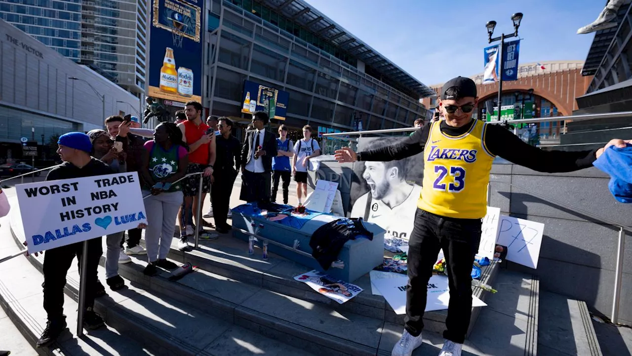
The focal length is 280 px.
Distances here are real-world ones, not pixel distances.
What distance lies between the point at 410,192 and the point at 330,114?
36.2 m

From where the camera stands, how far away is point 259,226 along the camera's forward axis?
14.1ft

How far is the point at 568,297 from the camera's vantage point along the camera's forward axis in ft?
12.6

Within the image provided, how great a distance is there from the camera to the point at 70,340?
2785 millimetres

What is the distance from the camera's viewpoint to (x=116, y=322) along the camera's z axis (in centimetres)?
304

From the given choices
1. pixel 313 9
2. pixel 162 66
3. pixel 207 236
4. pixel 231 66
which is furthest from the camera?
pixel 313 9

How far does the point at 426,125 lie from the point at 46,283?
3767mm

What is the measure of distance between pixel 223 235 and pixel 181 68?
23.8 metres

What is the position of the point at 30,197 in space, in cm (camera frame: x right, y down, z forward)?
(-240, 16, 237)

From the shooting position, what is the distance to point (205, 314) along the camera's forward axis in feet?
10.3

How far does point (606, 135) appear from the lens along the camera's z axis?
5863mm

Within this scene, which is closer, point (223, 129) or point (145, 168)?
point (145, 168)

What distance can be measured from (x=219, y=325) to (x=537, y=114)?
56.5 m

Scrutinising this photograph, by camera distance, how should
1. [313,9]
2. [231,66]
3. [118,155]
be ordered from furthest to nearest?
[313,9] → [231,66] → [118,155]

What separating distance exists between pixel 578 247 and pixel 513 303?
144 cm

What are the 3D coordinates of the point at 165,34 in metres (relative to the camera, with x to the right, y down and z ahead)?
(-12.32, -11.71, 22.98)

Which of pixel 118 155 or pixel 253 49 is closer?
pixel 118 155

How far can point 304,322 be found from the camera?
2.74 m

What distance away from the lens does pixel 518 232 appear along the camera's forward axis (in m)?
4.09

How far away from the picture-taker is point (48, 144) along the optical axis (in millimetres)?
39938

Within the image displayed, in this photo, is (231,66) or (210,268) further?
(231,66)

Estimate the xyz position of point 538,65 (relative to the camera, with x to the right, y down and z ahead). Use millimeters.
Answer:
(48654, -24570, 61562)

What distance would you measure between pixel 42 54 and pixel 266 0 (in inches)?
1300
